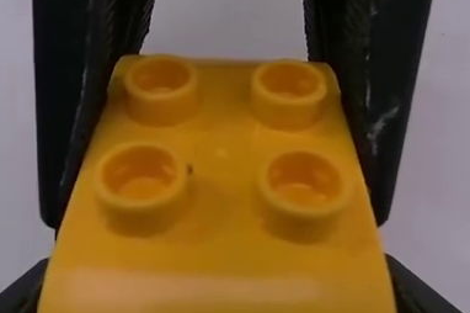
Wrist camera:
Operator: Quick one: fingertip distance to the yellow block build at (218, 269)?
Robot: Roughly 0.052 m.
